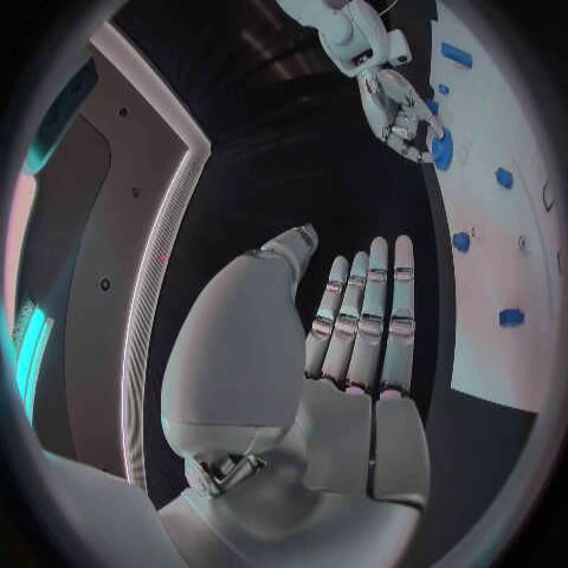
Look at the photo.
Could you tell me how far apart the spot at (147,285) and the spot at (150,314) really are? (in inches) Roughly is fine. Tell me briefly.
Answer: Just about 6 inches.
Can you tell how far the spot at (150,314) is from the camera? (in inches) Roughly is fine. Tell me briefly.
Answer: Approximately 30 inches.
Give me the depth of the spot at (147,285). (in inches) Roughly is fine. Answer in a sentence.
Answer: It's about 31 inches away.
